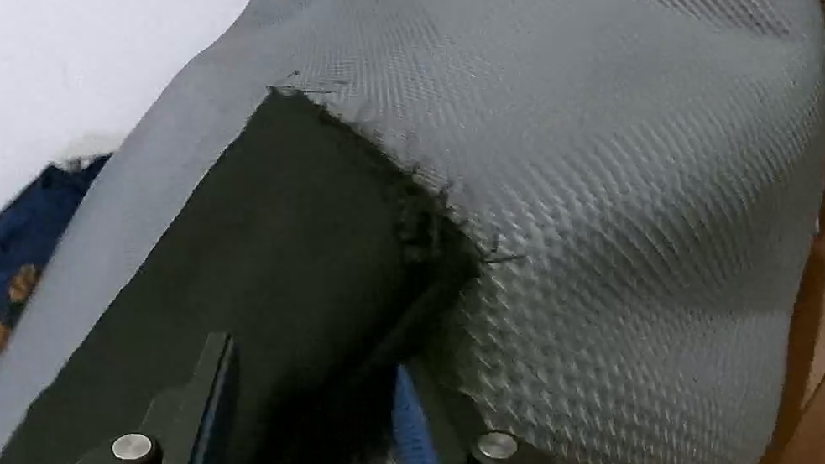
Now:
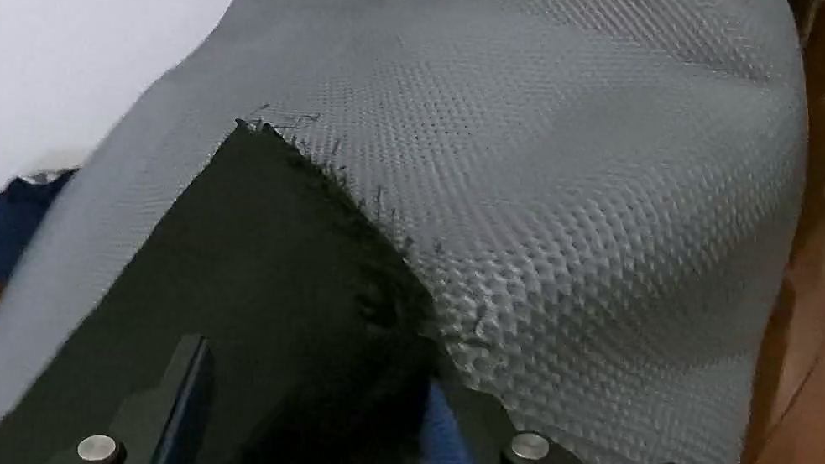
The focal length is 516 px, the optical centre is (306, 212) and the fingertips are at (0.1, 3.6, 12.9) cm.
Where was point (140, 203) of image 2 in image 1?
[173, 180]
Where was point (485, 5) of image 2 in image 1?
out of view
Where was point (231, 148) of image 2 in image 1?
[264, 113]
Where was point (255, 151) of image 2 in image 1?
[288, 113]
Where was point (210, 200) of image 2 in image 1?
[243, 163]
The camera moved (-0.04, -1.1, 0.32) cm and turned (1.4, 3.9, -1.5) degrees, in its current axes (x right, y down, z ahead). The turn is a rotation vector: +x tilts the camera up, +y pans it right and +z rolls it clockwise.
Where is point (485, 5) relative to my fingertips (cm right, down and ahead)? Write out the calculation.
Match in image 1: out of view, so can't triangulate
Depth ~ 26.2 cm
Right of the camera ~ 10.1 cm
Down from the camera ~ -11.7 cm
Offset = (right, down, depth) - fingertips = (10.1, -11.7, 26.2) - (0.1, 3.6, 12.9) = (10.0, -15.3, 13.3) cm
Would closing now pinch that exact spot? no
